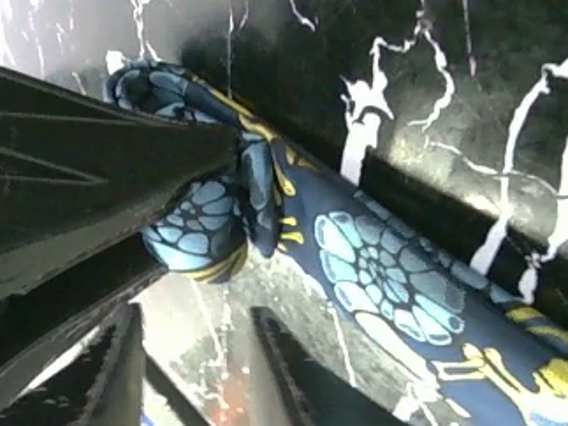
**Question:** What's the distance to the spot at pixel x=81, y=27 from the camera position? Give it in inches. Roughly is fine. Tell me briefly.
**Answer:** It's roughly 9 inches from the lens.

**Question:** Find the distance between the spot at pixel x=282, y=391 and the camera. Give it in inches. Roughly is fine. Tell me briefly.
**Answer:** Its depth is about 4 inches.

**Question:** What's the depth of the spot at pixel x=261, y=101 in this frame? Give it in inches. Roughly is fine. Tell me briefly.
**Answer:** Roughly 7 inches from the viewpoint.

**Question:** Nearer to camera: the spot at pixel x=445, y=310, or the spot at pixel x=106, y=134? Tell me briefly.
**Answer:** The spot at pixel x=445, y=310 is closest.

**Question:** Which has the larger depth value, the spot at pixel x=118, y=101 or the spot at pixel x=94, y=87? Tell me briefly.
**Answer:** My answer is the spot at pixel x=94, y=87.

**Question:** If I drew a straight line from the spot at pixel x=81, y=27 to the spot at pixel x=445, y=310, how long would it be? Give it in inches. Roughly is fine. Tell me briefly.
**Answer:** They're about 6 inches apart.

**Question:** Q: distance between the spot at pixel x=282, y=391 and the spot at pixel x=261, y=101? Give it in inches. Roughly is fine. Tell me briefly.
**Answer:** I'd say 4 inches.

**Question:** The spot at pixel x=94, y=87 and the spot at pixel x=106, y=134: distance? Give it in inches. Roughly is fine. Tell me briefly.
**Answer:** Around 4 inches, point to point.

